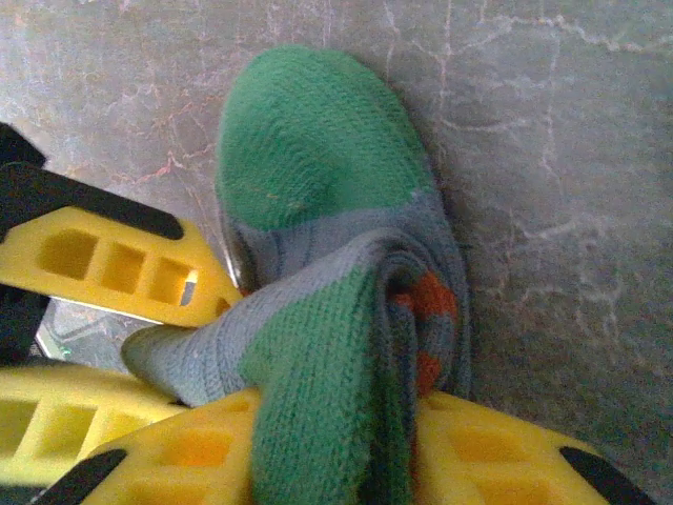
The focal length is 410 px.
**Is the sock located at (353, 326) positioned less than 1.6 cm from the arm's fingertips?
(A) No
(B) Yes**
A

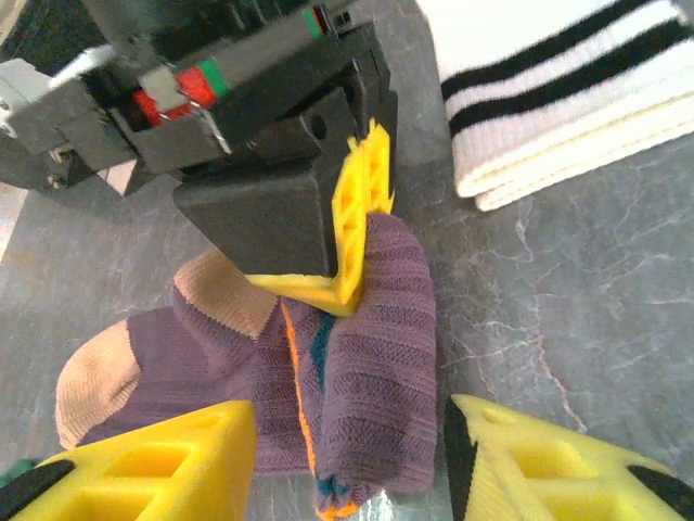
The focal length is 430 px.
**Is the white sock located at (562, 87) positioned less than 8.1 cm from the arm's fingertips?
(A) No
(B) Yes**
A

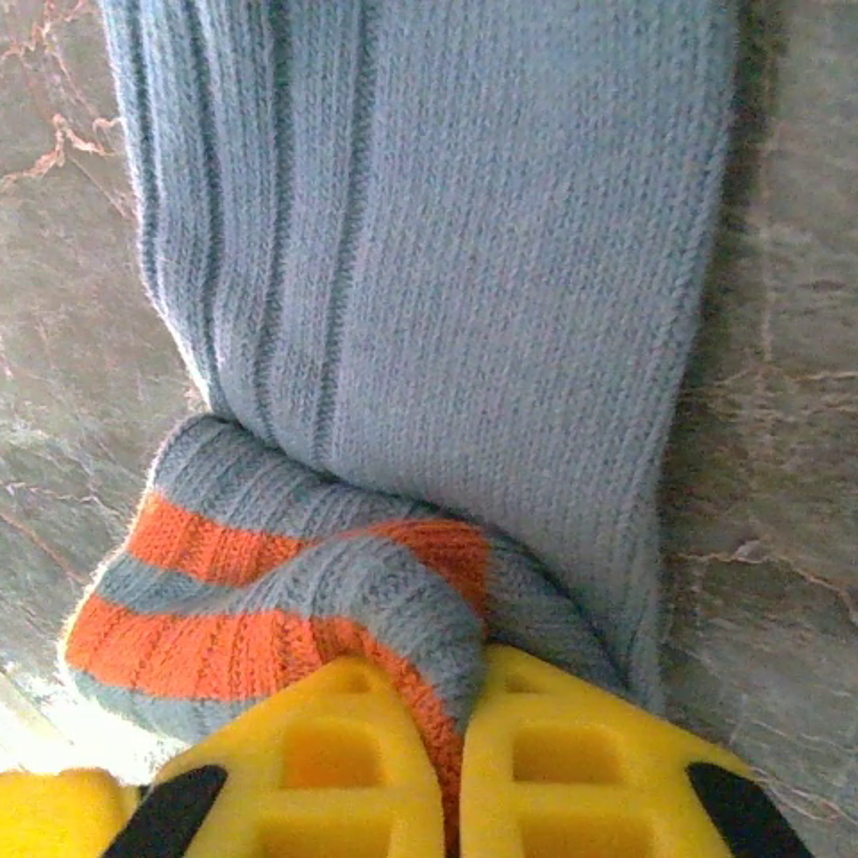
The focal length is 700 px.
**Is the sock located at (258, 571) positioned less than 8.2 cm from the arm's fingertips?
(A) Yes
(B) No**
A

